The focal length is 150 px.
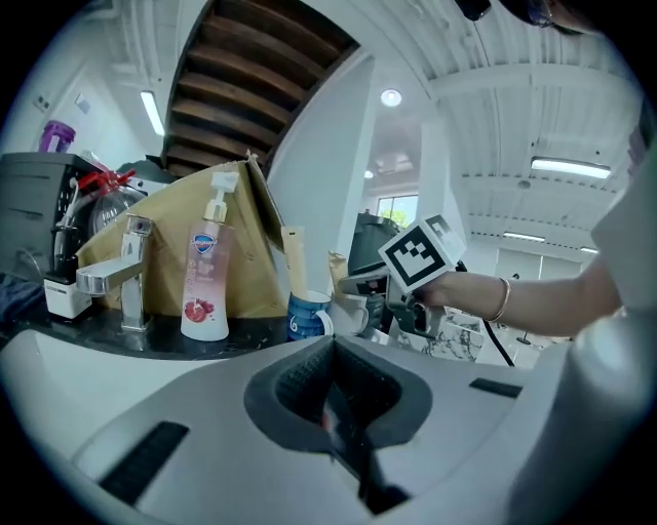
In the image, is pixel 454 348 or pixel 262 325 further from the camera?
pixel 454 348

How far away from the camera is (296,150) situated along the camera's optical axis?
136.6 centimetres

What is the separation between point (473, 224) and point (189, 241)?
5262 millimetres

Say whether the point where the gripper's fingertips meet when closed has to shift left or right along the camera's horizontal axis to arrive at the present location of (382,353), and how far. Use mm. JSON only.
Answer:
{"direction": "right", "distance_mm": 19}

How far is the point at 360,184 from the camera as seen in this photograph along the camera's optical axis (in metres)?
0.74

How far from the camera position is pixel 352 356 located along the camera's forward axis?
0.08 meters

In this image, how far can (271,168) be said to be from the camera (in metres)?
2.00

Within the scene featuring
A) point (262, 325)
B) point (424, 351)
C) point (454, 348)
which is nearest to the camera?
point (262, 325)

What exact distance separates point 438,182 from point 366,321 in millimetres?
1443

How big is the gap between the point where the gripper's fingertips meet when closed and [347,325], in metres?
0.21

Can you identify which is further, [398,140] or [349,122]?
[398,140]

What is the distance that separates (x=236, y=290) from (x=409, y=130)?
9.177 feet

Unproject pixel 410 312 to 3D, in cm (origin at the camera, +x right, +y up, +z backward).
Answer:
(11.1, -7.4, -19.8)

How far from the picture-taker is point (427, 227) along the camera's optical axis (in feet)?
0.49

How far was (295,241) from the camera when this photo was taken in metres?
0.23

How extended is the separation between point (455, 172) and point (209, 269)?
10.732 ft

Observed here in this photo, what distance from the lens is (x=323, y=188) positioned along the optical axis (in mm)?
866

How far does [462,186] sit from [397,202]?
1.40 m

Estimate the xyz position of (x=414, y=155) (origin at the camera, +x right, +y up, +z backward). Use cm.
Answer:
(146.5, 184.4, -223.1)

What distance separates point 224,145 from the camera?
121.5 cm

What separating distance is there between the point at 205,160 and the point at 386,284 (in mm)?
2158

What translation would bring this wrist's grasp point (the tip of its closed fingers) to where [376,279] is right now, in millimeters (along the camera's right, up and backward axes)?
(59, 25, -113)

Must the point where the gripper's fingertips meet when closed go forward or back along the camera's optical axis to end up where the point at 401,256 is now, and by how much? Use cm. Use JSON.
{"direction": "forward", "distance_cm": 6.2}

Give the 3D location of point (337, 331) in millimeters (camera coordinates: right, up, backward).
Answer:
(14, -152, -311)

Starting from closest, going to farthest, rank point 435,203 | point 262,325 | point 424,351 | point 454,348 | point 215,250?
point 215,250, point 262,325, point 454,348, point 424,351, point 435,203

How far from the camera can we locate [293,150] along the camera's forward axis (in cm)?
143.2

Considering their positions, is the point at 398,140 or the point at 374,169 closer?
the point at 398,140
